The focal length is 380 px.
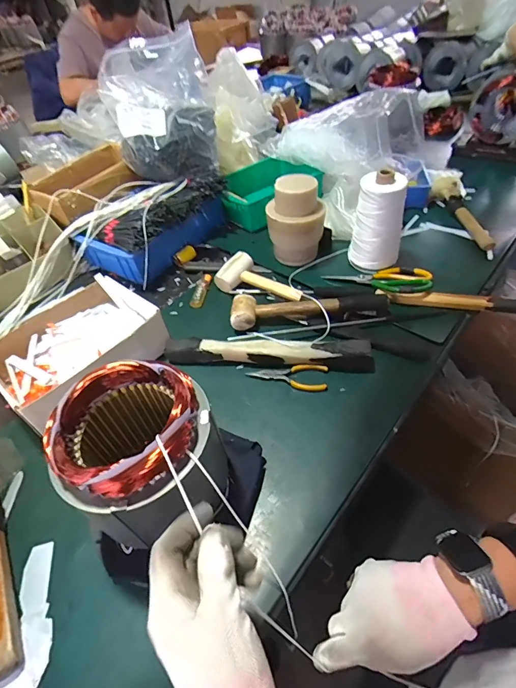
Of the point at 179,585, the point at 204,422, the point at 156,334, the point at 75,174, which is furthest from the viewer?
the point at 75,174

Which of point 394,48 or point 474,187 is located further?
point 394,48

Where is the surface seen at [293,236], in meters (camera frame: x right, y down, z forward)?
(0.068, -0.203, 0.718)

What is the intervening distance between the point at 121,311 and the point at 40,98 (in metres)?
2.122

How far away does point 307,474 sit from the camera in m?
0.476

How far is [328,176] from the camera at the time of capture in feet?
2.967

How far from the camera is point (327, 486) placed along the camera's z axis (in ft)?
1.517

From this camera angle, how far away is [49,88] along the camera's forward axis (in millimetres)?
2052

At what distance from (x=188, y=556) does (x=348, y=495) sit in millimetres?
232

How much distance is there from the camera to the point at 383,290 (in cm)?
65.8

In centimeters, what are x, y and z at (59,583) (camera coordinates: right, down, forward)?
(-21.9, 26.4, 41.8)

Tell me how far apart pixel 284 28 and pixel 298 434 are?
2.569 meters

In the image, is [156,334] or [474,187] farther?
[474,187]

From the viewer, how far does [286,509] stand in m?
0.448

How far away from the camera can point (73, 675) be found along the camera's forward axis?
1.169 feet

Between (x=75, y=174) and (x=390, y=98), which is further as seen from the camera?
(x=75, y=174)

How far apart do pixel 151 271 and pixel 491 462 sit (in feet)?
2.844

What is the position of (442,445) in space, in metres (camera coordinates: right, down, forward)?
(0.435, 0.238, 0.891)

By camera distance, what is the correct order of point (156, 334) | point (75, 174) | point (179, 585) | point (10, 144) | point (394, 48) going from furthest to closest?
point (394, 48)
point (10, 144)
point (75, 174)
point (156, 334)
point (179, 585)

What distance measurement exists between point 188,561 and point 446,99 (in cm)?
160.0

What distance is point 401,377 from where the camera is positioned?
0.560 m

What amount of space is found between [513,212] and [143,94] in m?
0.861

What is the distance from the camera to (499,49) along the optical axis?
1.106m
